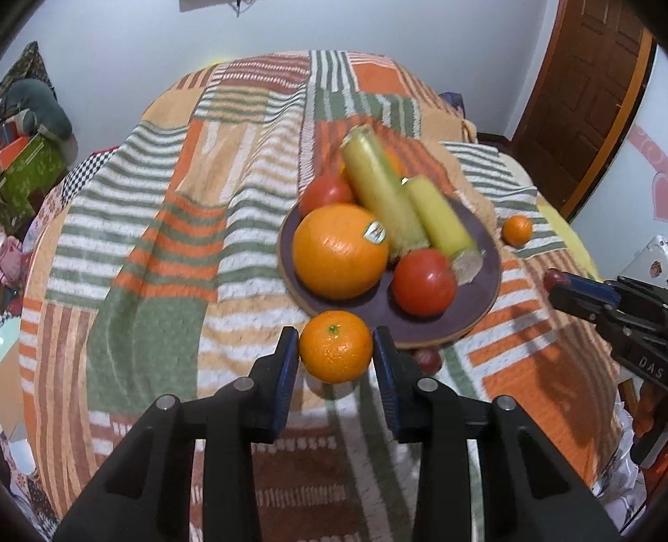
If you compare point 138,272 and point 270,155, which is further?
point 270,155

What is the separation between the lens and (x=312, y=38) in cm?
88.1

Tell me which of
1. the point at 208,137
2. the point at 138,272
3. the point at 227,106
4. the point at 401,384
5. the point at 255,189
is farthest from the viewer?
the point at 227,106

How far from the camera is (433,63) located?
3.622 feet

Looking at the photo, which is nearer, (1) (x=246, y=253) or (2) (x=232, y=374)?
(2) (x=232, y=374)

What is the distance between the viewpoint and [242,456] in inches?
1.93

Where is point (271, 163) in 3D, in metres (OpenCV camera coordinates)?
(-0.069, -0.118, 0.270)

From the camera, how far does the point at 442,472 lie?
0.141 feet

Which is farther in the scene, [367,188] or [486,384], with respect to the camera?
[367,188]

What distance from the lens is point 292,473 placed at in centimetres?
11.8

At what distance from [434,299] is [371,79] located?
0.523 meters

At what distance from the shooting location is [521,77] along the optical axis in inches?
47.45

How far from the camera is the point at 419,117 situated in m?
0.415

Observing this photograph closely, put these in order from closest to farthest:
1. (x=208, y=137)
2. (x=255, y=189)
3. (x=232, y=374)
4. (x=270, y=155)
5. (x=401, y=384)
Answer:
(x=401, y=384), (x=232, y=374), (x=255, y=189), (x=270, y=155), (x=208, y=137)

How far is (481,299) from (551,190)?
199.9cm

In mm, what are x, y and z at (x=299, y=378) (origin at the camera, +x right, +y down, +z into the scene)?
(-22, 68, 159)

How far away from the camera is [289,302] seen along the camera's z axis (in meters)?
0.190

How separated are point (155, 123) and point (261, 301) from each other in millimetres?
351

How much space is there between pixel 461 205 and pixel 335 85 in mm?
371

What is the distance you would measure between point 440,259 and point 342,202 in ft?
0.292

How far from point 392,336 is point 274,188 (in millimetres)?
185

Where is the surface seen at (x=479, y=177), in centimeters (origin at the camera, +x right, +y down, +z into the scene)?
(19.9, -12.7, 31.1)

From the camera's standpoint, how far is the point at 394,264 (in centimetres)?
21.6
